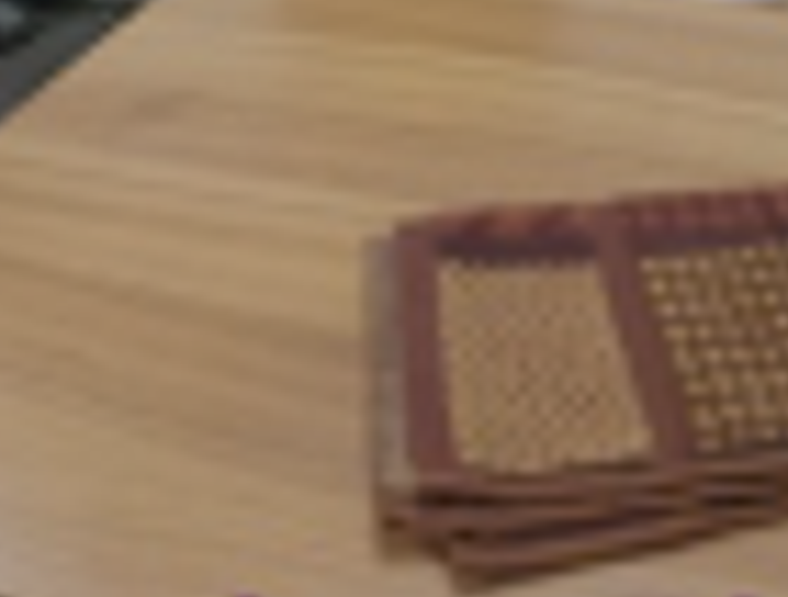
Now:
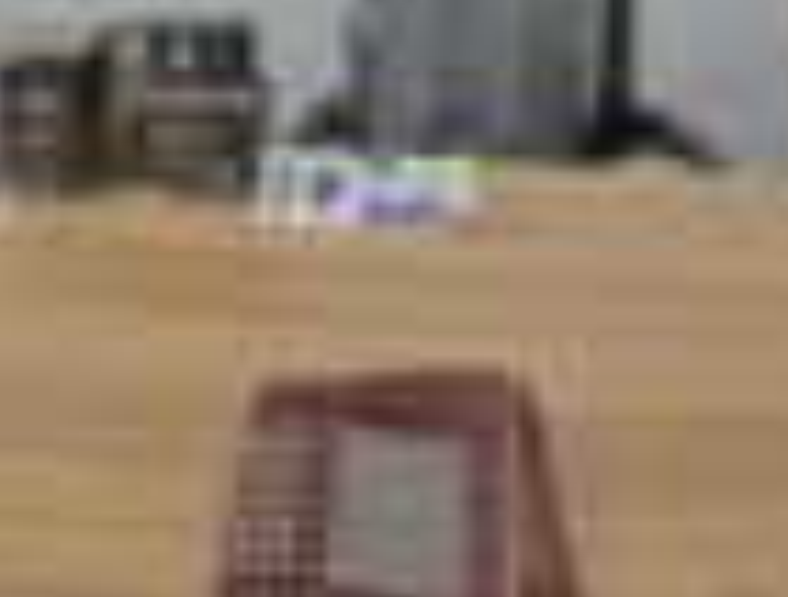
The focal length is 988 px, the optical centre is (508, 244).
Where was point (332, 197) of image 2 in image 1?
out of view
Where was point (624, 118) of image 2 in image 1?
out of view
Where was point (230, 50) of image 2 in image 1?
out of view
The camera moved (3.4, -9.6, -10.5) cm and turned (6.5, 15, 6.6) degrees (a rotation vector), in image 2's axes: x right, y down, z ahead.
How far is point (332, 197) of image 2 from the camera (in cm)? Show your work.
In image 1: out of view, so can't triangulate
Depth by eye ≈ 90.0 cm
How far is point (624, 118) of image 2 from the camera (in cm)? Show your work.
In image 1: out of view, so can't triangulate
Depth by eye ≈ 148.6 cm
